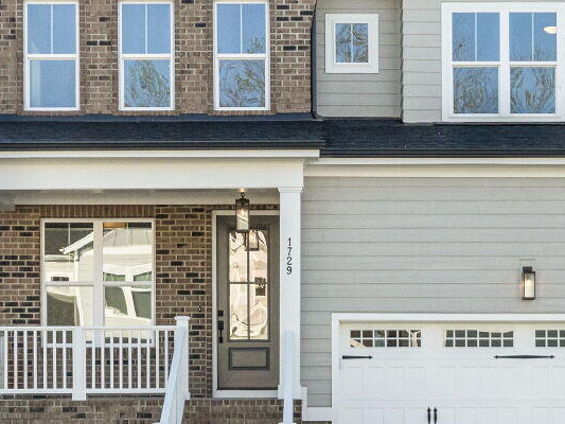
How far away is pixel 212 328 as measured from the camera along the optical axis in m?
19.6

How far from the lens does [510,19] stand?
65.5 ft

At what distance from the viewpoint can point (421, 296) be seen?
61.7 ft

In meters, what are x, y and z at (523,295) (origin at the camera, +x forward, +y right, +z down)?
(18.68, 2.94, 1.02)

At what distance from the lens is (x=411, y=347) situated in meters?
18.9

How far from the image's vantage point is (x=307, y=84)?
19750mm

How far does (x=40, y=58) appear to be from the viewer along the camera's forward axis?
1980 cm

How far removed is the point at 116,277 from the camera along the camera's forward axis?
19958mm

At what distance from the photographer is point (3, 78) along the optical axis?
776 inches

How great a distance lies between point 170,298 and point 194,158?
2.45m

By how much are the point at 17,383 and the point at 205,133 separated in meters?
3.71

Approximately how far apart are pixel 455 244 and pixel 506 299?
3.00 ft

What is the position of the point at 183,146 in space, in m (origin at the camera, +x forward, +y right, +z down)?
(17.83, -1.14, -0.76)

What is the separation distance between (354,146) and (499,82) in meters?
2.49

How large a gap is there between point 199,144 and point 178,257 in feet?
7.95

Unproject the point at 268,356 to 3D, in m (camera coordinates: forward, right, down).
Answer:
(19.81, -0.17, 1.85)

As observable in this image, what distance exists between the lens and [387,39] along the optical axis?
20.5 m

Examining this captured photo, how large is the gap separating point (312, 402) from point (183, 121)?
12.7 ft
